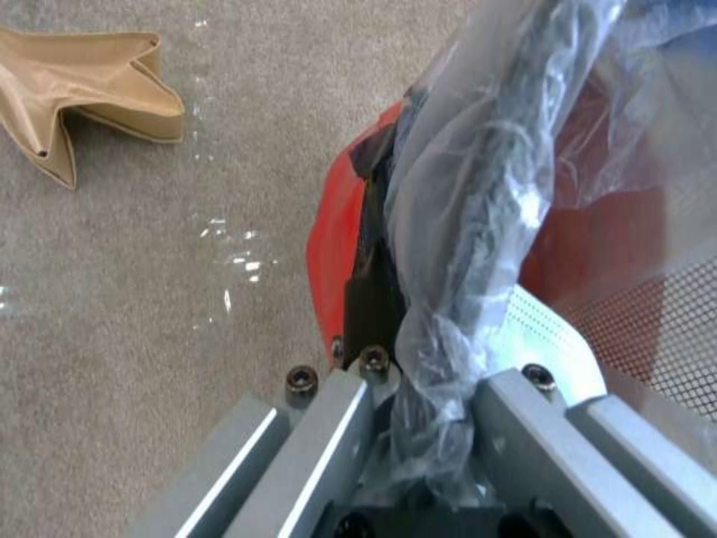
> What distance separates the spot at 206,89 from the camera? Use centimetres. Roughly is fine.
40 cm.
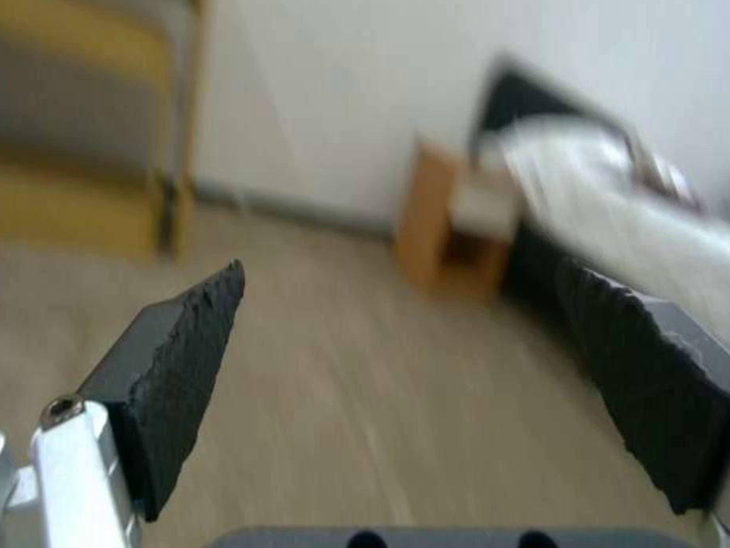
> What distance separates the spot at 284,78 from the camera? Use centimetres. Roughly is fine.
152 cm.
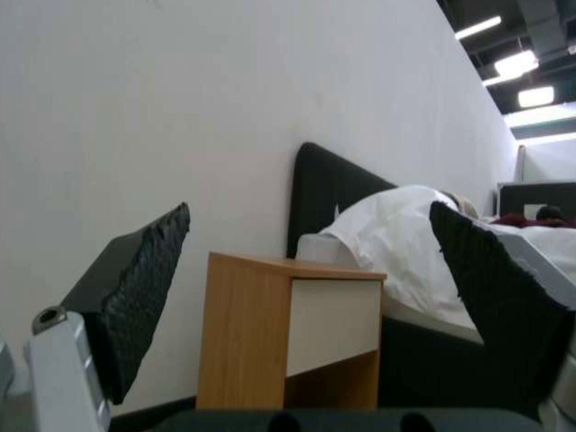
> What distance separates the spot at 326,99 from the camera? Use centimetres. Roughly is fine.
135 cm.
